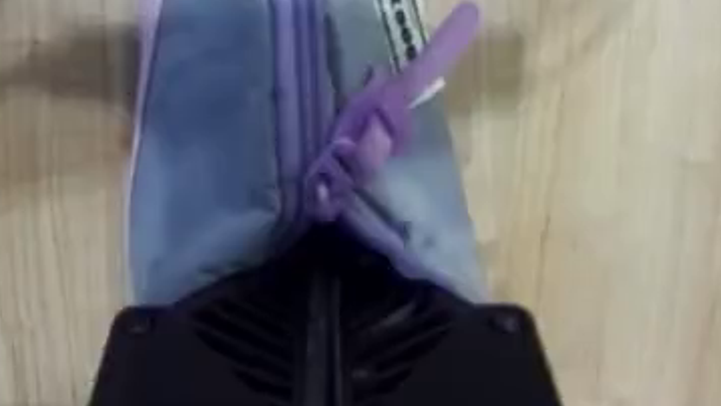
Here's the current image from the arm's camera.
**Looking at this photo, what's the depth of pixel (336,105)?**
It's about 18.6 cm away.

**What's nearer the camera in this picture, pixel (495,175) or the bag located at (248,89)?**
That's the bag located at (248,89).

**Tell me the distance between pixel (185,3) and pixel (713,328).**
Somewhere around 24.8 cm.

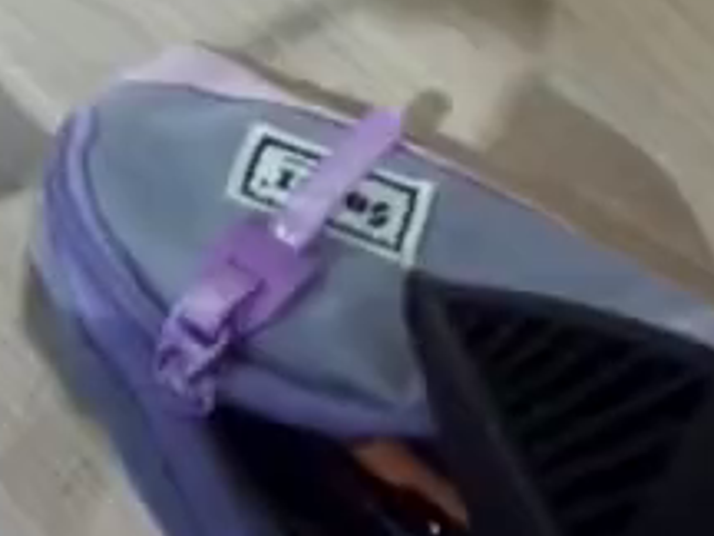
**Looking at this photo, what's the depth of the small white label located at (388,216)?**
It's about 24.7 cm away.

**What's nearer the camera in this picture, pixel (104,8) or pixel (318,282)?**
That's pixel (318,282).

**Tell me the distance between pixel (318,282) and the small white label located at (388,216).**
Somewhere around 2.4 cm.

